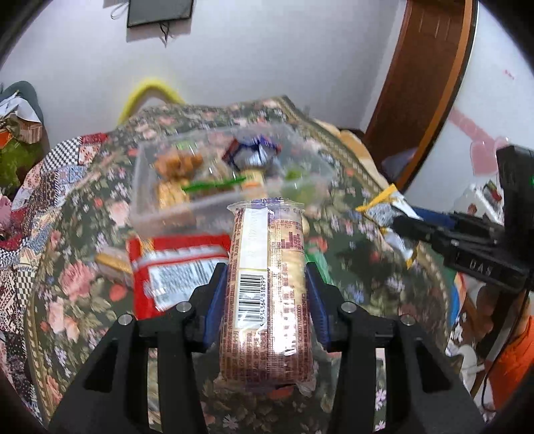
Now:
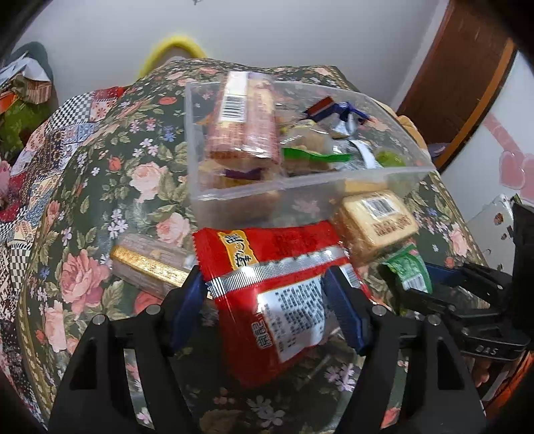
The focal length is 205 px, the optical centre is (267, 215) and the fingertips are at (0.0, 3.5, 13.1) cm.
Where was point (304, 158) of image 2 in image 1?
[212, 186]
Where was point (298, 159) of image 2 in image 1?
[208, 188]
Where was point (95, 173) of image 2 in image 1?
[86, 209]
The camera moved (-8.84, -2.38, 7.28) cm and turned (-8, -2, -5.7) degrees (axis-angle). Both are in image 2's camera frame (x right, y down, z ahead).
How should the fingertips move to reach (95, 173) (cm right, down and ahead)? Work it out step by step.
Match in image 1: (86, 209)
Lens distortion: too large to triangulate
Depth by eye ≈ 16.7 cm
Right of the camera ≈ -19.3 cm
Down from the camera ≈ -4.8 cm
From the fingertips = (right, down, depth) - fingertips = (-19.3, -4.8, 16.7) - (0.0, 3.5, 13.1) = (-19.3, -8.3, 3.6) cm
Between the fingers? no
